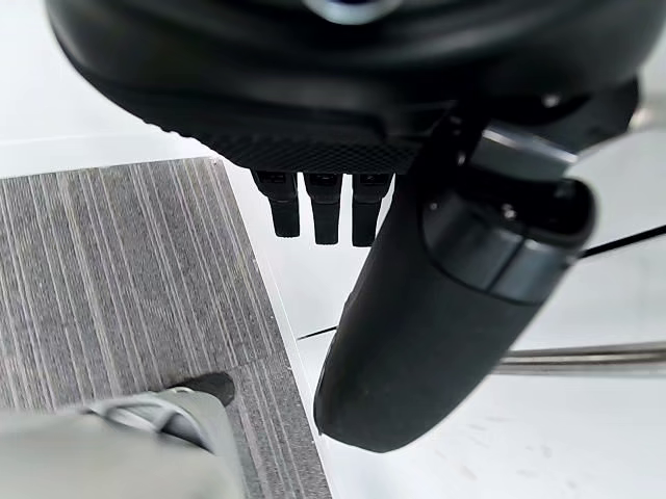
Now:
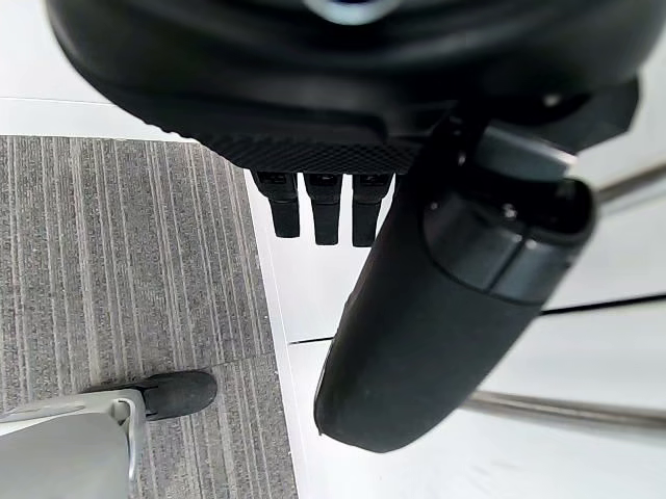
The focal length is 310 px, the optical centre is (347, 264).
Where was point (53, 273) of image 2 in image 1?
[62, 305]
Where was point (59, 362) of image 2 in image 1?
[82, 387]
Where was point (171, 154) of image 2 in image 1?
[155, 173]
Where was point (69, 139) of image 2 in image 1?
[55, 174]
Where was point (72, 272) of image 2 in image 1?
[80, 301]
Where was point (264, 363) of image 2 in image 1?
[277, 361]
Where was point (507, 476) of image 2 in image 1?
[497, 425]
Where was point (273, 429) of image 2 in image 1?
[294, 422]
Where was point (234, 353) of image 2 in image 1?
[247, 356]
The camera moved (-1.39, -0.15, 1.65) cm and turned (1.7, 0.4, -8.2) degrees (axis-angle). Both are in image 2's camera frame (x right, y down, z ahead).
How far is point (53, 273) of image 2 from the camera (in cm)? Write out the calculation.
Match in image 1: (62, 305)
Lens distortion: small
With the camera's turn undone = (62, 305) rotated by (-1.7, -0.4, 8.2) degrees = (54, 273)
Disparity in x = 54 − 53 = 1 px, too small to triangulate
Depth by eye ≈ 51.6 cm
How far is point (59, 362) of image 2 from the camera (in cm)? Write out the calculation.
Match in image 1: (82, 387)
Lens distortion: small
With the camera's turn undone = (82, 387) rotated by (-1.7, -0.4, 8.2) degrees = (60, 358)
Disparity in y = 358 − 362 = -4 px, too small to triangulate
Depth by eye ≈ 49.5 cm
